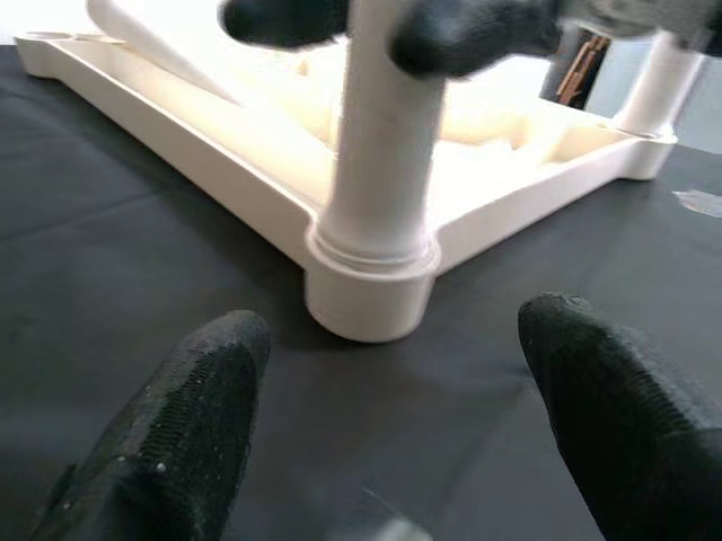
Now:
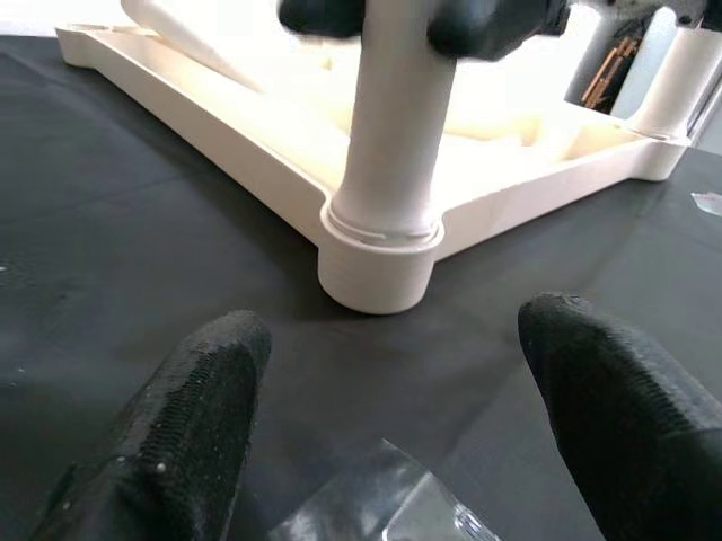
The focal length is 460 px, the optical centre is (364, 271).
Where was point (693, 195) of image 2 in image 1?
[676, 193]
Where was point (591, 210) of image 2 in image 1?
[582, 213]
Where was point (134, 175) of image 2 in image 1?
[104, 195]
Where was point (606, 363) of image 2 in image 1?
on the gripper
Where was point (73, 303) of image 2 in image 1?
[38, 347]
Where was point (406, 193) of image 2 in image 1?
[399, 215]
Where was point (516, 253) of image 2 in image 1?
[510, 264]
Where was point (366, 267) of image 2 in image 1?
[358, 294]
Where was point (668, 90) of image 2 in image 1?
[652, 88]
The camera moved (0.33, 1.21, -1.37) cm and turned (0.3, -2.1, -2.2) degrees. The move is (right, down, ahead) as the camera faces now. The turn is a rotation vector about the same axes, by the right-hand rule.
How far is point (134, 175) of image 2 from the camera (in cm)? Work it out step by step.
In image 1: (104, 195)
Lens distortion: small
With the camera's turn undone = (104, 195) rotated by (-0.3, 2.1, 2.2) degrees = (129, 190)
Disparity in y = 190 - 175 = 15 px
Pixels from centre = 190 - 271 = -81 px
Depth = (focal length · move down - pixels from centre · move ahead) / disparity = (460 · 1.21 - (-81) · (-1.37)) / 15 = (556.6 - 110.97) / 15 = 445.63 / 15 = 29.7 cm
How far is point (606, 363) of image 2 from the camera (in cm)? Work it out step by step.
In image 1: it moves with the camera, so can't triangulate
Estimated depth ≈ 7.2 cm
